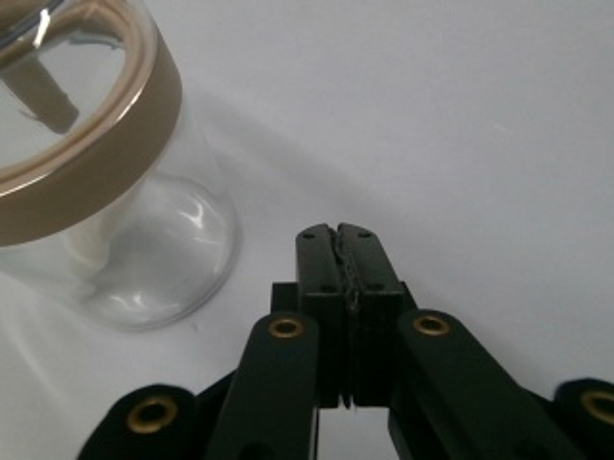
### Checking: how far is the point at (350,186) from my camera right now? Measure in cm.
18.6 centimetres

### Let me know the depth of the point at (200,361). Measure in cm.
15.4 centimetres

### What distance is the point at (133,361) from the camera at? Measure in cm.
15.5 centimetres

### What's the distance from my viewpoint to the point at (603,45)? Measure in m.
0.219 metres

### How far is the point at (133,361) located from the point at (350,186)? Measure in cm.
11.3 centimetres

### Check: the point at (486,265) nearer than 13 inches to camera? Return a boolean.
true

